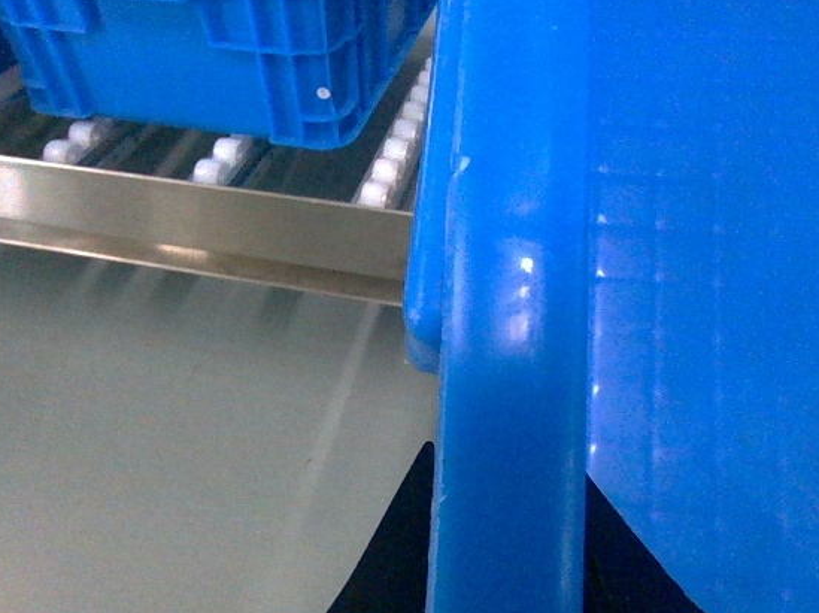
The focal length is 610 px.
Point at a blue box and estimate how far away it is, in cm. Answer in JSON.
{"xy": [278, 48], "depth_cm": 46.8}
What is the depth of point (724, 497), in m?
0.206
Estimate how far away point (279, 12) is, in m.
0.444
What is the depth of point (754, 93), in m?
0.240
